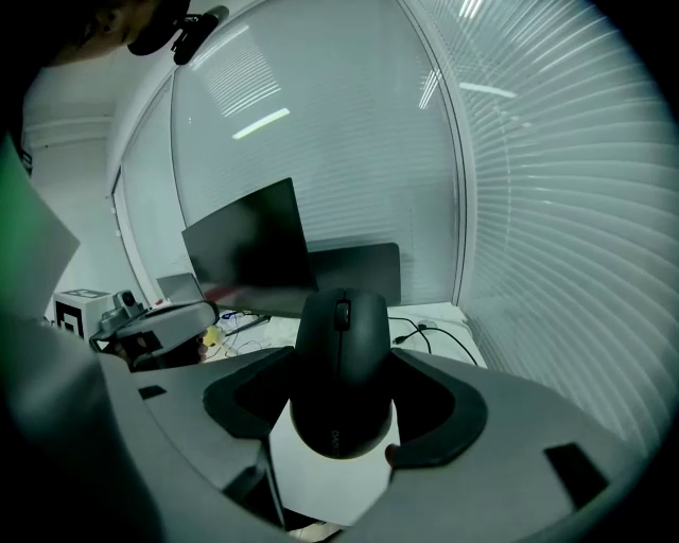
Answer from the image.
Along the camera's viewing axis, the spot at pixel (406, 345) is 400 millimetres out.
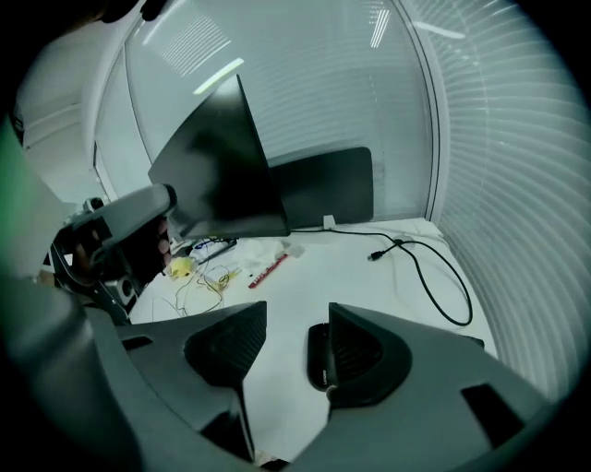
Along the camera's viewing axis, the mouse at (319, 359) is 159 millimetres out.
